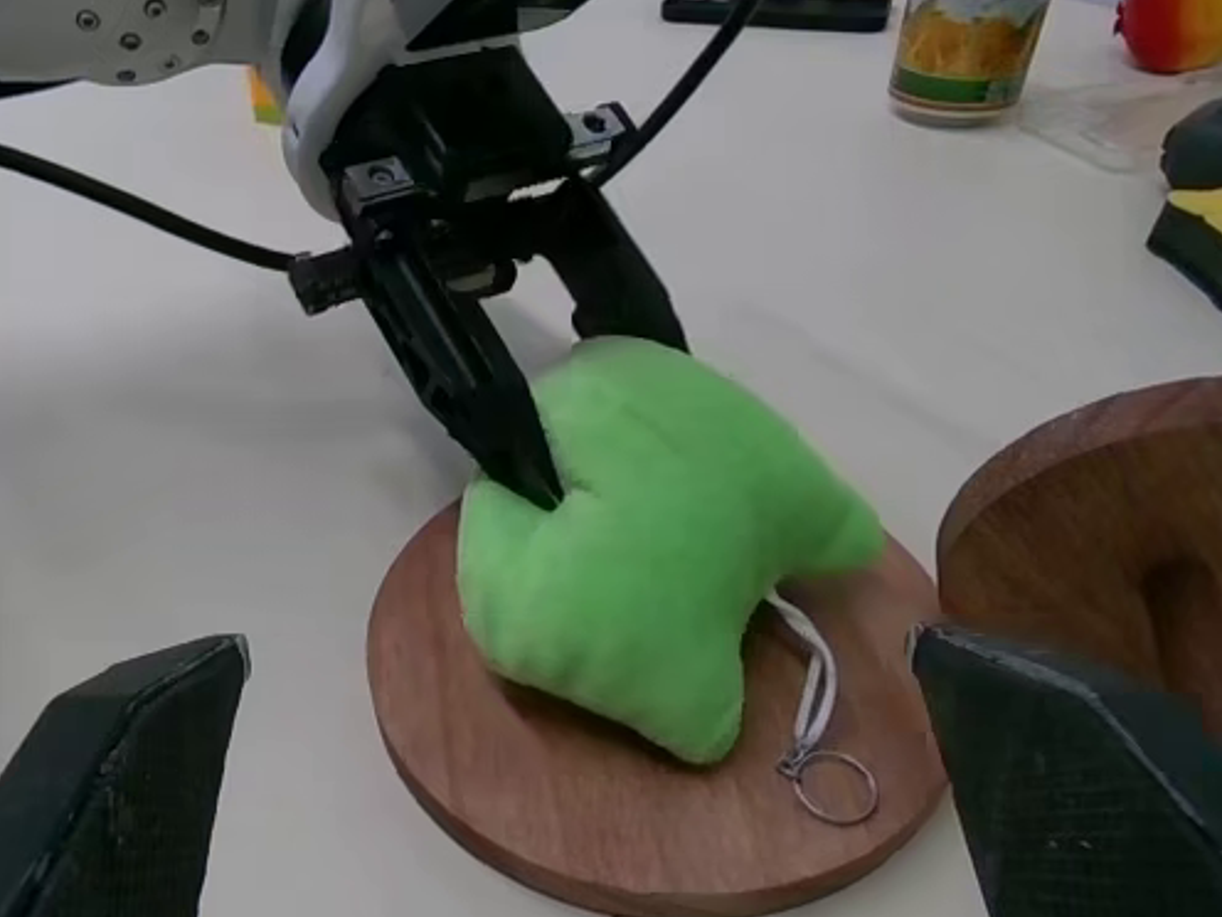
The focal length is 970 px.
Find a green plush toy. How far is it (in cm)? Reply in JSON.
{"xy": [609, 600], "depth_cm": 19.6}
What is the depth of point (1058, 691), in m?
0.078
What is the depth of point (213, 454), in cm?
30.5
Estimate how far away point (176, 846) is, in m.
0.083
